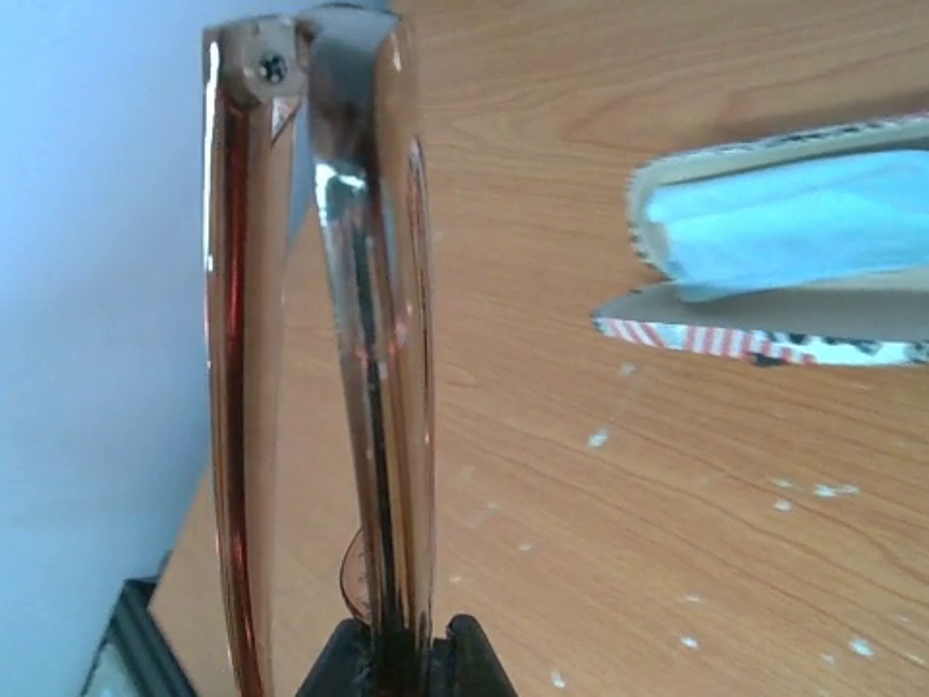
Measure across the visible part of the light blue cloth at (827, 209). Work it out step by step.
Real size ≈ 4.8 cm
Edges: (820, 161), (838, 277)
Size in the image = √((838 - 820)² + (277 - 161)²) = 117 px
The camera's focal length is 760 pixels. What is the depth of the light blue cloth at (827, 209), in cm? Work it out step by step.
Depth = focal length × real size / size in the image = 760 × 4.8 / 117 = 31.2 cm
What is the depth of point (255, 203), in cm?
7.4
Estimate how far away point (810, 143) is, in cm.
29.7
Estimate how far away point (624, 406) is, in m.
0.384
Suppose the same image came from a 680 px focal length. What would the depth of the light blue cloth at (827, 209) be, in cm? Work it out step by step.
Depth = focal length × real size / size in the image = 680 × 4.8 / 117 = 27.9 cm
